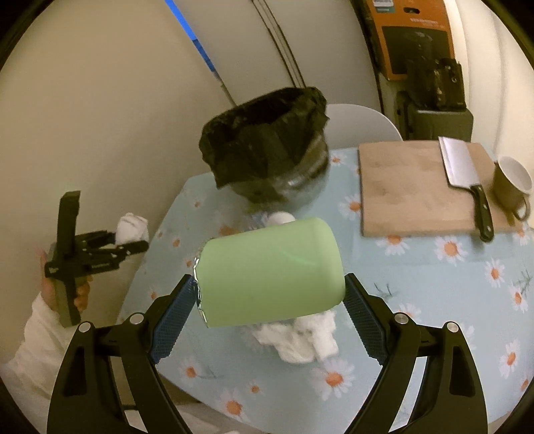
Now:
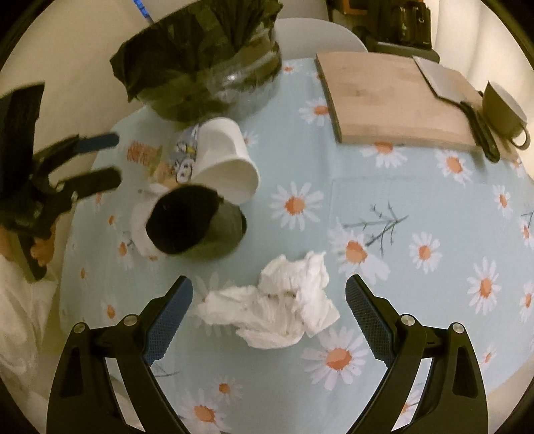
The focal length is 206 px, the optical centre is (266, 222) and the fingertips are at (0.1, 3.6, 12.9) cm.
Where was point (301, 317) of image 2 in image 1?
[313, 345]
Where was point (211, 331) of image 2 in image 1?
[256, 350]
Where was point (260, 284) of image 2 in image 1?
[294, 324]
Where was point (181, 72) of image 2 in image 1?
[257, 178]
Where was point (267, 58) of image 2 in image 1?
[317, 164]
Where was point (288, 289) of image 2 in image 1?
[309, 329]
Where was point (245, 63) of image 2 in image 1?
[301, 171]
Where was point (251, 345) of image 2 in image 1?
[282, 358]
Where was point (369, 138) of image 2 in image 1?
[384, 233]
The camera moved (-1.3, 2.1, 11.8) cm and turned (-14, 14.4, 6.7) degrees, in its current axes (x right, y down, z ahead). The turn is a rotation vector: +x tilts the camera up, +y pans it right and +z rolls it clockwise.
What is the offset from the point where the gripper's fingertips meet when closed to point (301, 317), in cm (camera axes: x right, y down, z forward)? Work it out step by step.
Match in image 1: (313, 345)
Lens distortion: too large to triangulate
Depth by eye ~ 13.8 cm
Right of the camera ~ 2.6 cm
Down from the camera ~ 7.0 cm
From the fingertips = (right, down, depth) - fingertips = (2.6, 7.0, 13.8) - (0.1, 3.6, 12.9) = (2.5, 3.4, 0.9) cm
If I closed now, would that point be between the fingertips? no
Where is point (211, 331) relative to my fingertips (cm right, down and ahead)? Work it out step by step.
Match in image 1: (256, 350)
Lens distortion: too large to triangulate
Depth by eye ~ 18.0 cm
Right of the camera ~ -5.6 cm
Down from the camera ~ 10.9 cm
From the fingertips = (right, down, depth) - fingertips = (-5.6, 10.9, 18.0) - (0.1, 3.6, 12.9) = (-5.7, 7.3, 5.1) cm
If I closed now, would that point be between the fingertips? no
